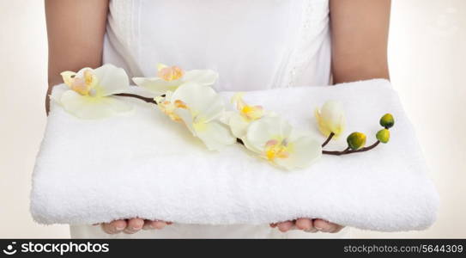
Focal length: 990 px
Pixel (269, 1) vs the folded white towel at (233, 176): is the first one nearer the camera? (yes/no) Answer: no
Where along the depth axis is pixel (226, 36), counting from the camera in cm? Number only. Answer: 119.6
Where along the depth axis is the white orchid flower at (175, 78), counting from the camera in cm? Number only. Answer: 108.6
Tell me the distance from the viewpoint to pixel (210, 218). Give it in cm. Number only. Answer: 100.3
What's the z-distance of pixel (293, 173) from the camera in cm? Number only. Answer: 100.1
